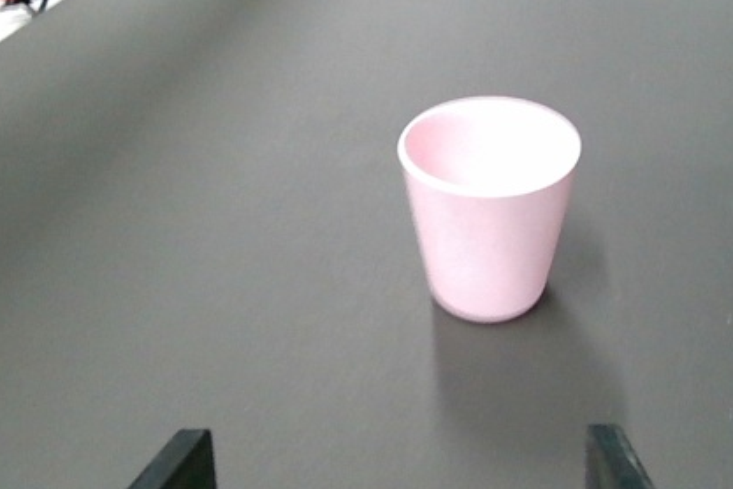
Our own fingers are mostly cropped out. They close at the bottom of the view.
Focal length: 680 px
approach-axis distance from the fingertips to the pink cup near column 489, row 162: 16.6 cm
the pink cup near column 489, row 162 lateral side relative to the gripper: right
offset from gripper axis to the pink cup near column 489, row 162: 3.0 cm right, then 7.4 cm up
